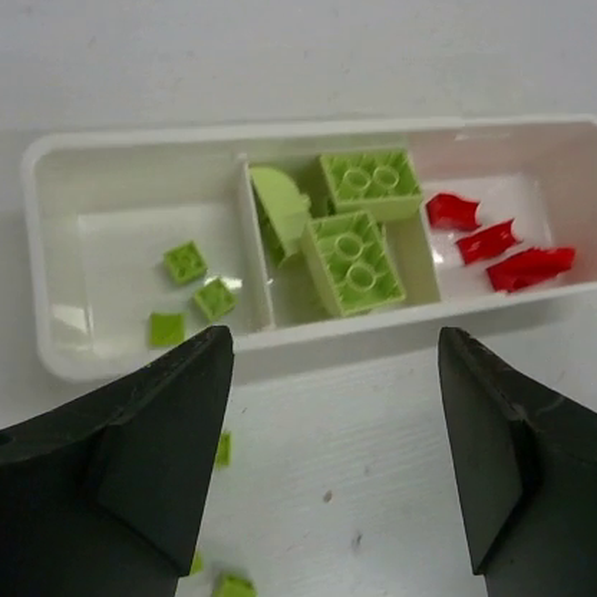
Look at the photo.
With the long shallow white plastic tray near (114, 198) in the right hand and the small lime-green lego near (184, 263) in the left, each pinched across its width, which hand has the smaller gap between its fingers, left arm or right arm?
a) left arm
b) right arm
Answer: a) left arm
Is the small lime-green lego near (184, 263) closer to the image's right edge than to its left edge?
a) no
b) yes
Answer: a) no
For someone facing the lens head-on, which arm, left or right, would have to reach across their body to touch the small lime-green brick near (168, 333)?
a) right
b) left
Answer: b) left
